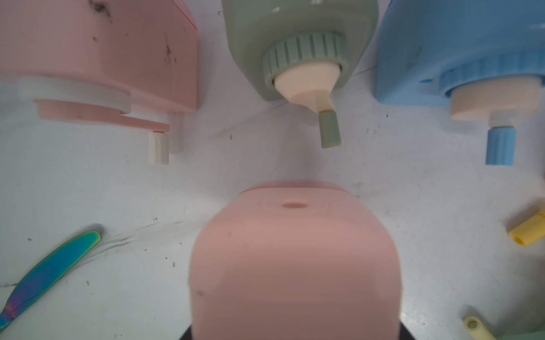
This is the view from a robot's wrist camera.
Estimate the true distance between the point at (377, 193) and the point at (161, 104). 5.5 inches
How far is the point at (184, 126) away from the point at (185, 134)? 0.2 inches
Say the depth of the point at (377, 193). 5.3 inches
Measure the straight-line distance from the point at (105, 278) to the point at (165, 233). 2.3 inches
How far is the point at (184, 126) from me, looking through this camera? 5.8 inches
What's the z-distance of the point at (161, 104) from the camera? 4.8 inches
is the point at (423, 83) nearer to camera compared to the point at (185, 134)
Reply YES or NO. YES
